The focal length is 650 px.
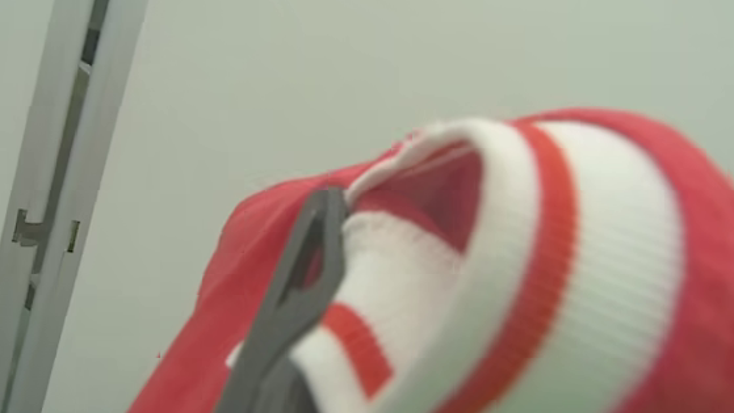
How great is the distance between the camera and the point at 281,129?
2.386ft

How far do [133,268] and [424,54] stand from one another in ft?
1.377

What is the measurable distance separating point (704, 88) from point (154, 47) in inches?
31.65

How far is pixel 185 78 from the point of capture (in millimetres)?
668

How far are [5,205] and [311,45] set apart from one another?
363 mm

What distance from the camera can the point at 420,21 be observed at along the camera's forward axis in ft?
2.500

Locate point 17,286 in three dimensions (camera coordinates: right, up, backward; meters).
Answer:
(-0.365, -0.084, -0.657)

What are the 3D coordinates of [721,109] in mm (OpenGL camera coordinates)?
(545, 151, -1015)

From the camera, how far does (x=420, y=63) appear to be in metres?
0.778

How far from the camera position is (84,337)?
0.699 meters

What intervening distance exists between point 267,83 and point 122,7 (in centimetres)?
17.1

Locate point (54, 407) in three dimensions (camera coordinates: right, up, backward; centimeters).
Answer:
(-34.5, -22.2, -70.6)

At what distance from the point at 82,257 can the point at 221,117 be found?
0.211 metres

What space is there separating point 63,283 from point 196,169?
0.185 meters

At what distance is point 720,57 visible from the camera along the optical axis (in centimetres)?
98.4

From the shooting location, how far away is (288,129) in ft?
2.395

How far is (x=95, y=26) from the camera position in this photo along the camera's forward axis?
62.8 cm

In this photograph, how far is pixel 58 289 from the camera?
0.675 metres
